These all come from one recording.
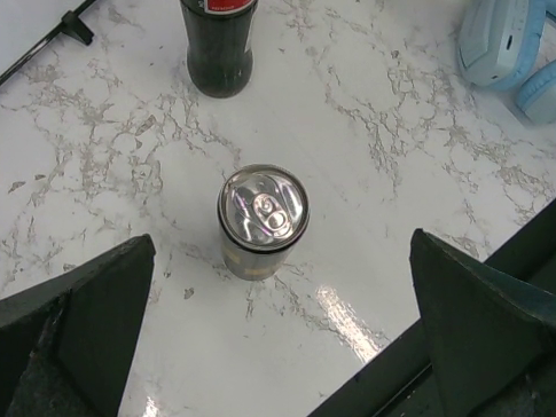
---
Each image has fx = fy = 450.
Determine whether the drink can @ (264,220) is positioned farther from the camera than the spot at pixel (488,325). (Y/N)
Y
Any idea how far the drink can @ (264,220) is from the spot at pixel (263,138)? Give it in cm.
19.3
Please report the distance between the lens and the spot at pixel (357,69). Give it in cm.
48.3
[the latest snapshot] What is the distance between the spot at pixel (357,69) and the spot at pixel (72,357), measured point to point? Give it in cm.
44.8
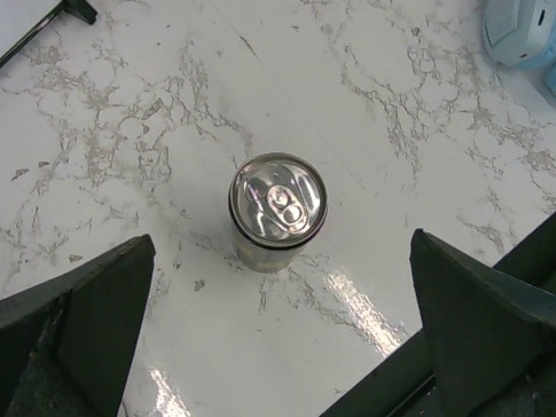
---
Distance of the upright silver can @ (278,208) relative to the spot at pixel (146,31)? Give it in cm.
28.7
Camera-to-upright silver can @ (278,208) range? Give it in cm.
24.7
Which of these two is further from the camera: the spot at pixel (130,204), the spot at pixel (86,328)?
spot at pixel (130,204)
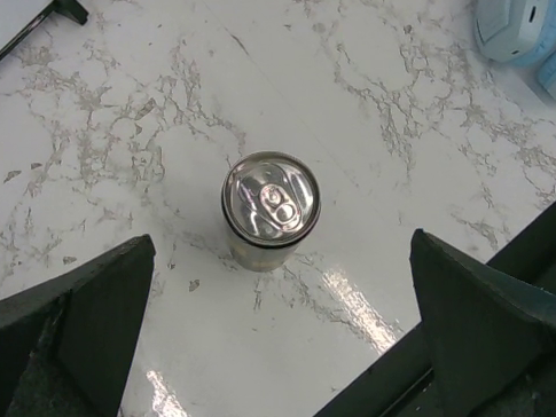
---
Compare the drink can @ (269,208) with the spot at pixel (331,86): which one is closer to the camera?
drink can @ (269,208)
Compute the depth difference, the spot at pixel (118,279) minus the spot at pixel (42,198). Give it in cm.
-26.2
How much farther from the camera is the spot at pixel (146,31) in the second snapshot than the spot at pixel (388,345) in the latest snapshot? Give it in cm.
5.8
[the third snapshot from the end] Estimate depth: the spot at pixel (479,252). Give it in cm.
43.4
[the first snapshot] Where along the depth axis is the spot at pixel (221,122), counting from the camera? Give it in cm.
44.5
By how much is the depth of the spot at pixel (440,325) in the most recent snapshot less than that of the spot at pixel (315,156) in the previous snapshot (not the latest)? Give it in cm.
29.5
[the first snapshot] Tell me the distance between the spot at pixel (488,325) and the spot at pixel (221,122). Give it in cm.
38.3
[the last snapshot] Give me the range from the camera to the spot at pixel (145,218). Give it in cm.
38.6
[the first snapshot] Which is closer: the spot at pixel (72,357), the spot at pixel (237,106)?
spot at pixel (72,357)
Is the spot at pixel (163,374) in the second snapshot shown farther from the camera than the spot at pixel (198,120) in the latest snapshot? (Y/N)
N
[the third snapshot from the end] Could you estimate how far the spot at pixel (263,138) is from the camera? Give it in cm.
44.4
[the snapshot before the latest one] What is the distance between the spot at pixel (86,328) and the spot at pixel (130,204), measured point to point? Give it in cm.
30.0
